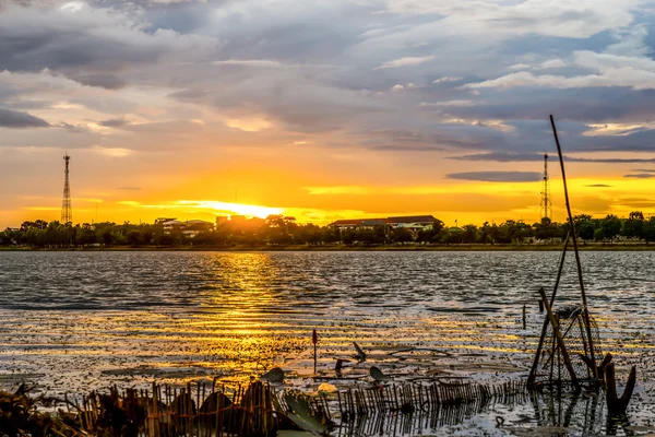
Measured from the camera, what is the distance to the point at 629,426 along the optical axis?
63.8 ft

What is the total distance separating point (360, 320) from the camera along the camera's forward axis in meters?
46.2

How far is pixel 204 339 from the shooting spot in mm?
36594

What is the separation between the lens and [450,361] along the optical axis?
2923 centimetres

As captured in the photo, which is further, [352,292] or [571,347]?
[352,292]

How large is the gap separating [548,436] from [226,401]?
26.9 ft

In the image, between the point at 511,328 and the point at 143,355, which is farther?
the point at 511,328

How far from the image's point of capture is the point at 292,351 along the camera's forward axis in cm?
3219

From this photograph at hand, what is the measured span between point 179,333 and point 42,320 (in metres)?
12.3

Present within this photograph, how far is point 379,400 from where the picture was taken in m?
20.1

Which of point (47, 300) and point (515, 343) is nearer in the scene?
point (515, 343)

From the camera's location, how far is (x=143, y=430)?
1441cm

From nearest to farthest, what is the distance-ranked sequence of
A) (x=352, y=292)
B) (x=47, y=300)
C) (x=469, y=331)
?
1. (x=469, y=331)
2. (x=47, y=300)
3. (x=352, y=292)

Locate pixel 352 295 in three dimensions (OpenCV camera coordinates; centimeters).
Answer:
(233, 729, 7188)

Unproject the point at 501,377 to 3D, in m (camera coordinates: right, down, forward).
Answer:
(5.94, 5.42, 25.92)

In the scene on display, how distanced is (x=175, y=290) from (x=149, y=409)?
219 feet

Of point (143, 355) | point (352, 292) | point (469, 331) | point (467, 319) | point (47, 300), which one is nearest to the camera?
point (143, 355)

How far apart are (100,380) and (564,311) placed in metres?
14.8

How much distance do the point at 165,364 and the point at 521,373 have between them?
12.9 m

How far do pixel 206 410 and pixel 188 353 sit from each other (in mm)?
16894

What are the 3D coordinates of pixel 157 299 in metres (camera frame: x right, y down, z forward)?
(-14.63, 7.01, 65.44)

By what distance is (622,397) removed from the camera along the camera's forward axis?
20609 mm

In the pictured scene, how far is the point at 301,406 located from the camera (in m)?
16.5
